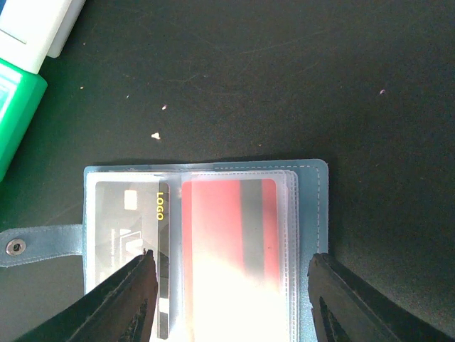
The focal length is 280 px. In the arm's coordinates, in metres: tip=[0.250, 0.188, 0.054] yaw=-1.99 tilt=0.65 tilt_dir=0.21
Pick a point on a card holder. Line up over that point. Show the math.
Card holder: at (306, 214)
Spot straight below the gripper: (262, 249)
Gap right in the picture ≈ 0.019 m
Gap up in the picture ≈ 0.016 m
Picture right, in the arm's axes = (cos(yaw), sin(yaw)) = (cos(-1.99), sin(-1.99)) = (-0.407, -0.913)
Picture up, in the arm's axes = (-sin(yaw), cos(yaw)) = (0.913, -0.407)
Move = gap right × picture right + gap up × picture up = 0.019 × (-0.407, -0.913) + 0.016 × (0.913, -0.407) = (0.007, -0.024) m
New position = tip + move = (0.250, 0.188) + (0.007, -0.024) = (0.257, 0.164) m
Distance to move = √(0.007² + (-0.024)²) = 0.025 m
Already lined up (within 0.02 m)? 0.025 ≥ 0.02, so no
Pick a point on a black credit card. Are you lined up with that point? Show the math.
Black credit card: at (129, 221)
Spot straight below the gripper: (262, 249)
Gap right in the picture ≈ -0.079 m
Gap up in the picture ≈ 0.008 m
Picture right, in the arm's axes = (cos(yaw), sin(yaw)) = (cos(-1.99), sin(-1.99)) = (-0.407, -0.913)
Picture up, in the arm's axes = (-sin(yaw), cos(yaw)) = (0.913, -0.407)
Move = gap right × picture right + gap up × picture up = -0.079 × (-0.407, -0.913) + 0.008 × (0.913, -0.407) = (0.039, 0.069) m
New position = tip + move = (0.250, 0.188) + (0.039, 0.069) = (0.289, 0.257) m
Distance to move = √(0.039² + 0.069²) = 0.079 m
Lined up (within 0.02 m)? 0.079 ≥ 0.02, so no
